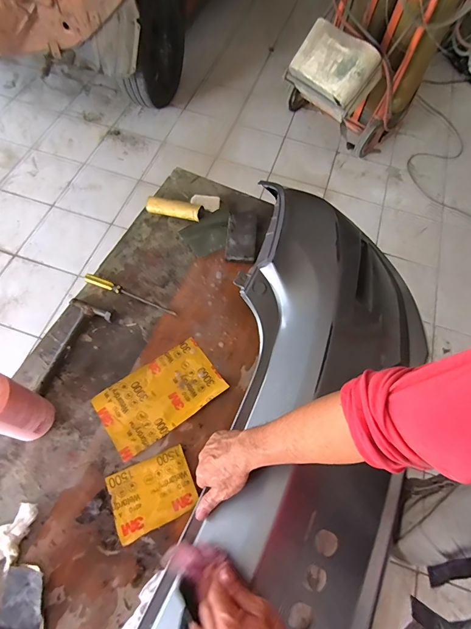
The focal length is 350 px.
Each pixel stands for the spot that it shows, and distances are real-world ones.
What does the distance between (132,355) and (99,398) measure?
0.104 m

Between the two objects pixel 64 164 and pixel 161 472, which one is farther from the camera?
pixel 64 164

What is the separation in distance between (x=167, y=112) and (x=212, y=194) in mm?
1287

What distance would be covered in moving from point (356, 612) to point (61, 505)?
574 mm

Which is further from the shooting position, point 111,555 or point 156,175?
point 156,175

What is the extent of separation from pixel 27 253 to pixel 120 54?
3.169 ft

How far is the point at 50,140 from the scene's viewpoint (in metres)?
1.786

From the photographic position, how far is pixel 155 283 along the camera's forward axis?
2.615 feet

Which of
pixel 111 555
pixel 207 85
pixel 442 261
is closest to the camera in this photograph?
pixel 111 555

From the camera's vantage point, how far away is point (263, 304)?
70.5 cm

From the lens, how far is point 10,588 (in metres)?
0.533

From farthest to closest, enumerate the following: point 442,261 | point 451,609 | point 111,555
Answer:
point 442,261, point 451,609, point 111,555

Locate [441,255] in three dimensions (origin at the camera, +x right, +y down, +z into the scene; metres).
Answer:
(0.953, -0.274, 1.611)

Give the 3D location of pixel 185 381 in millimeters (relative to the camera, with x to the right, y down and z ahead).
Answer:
(-100, 134, 694)

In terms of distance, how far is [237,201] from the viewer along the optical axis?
2.935 ft

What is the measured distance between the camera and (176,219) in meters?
0.882

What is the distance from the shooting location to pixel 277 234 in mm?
759

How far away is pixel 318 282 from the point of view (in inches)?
27.49

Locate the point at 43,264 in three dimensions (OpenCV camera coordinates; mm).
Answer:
(-807, -208, 1464)

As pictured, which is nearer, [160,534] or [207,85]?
[160,534]

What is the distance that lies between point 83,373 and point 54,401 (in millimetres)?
70

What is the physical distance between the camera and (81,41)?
1527 millimetres

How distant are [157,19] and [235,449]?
1.947m
